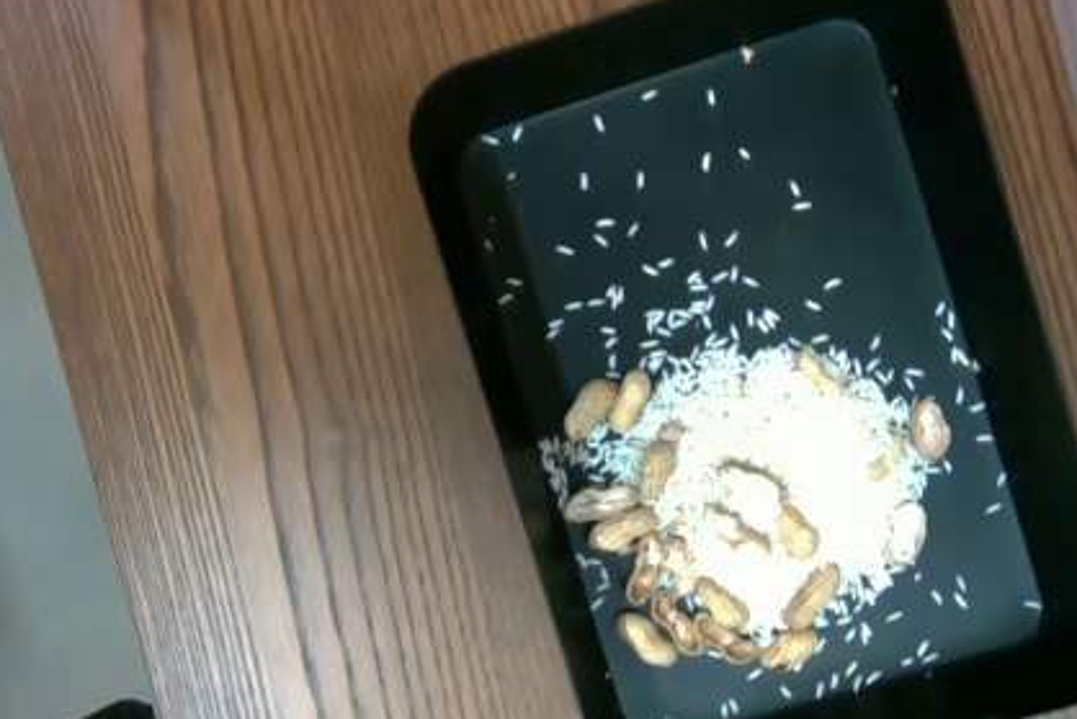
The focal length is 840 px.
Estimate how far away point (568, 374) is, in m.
0.326
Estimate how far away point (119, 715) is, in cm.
8.7
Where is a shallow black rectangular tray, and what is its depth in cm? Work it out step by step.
Location: (1055, 661)
Opposite edges: (505, 459), (1031, 303)
Size in the image = sqrt((1031 - 505)**2 + (459 - 303)**2) = 549 px
Real size ~ 19.4 cm
Depth = focal length * real size / size in the image = 840 * 19.4 / 549 = 29.7 cm
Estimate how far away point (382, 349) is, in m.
0.333
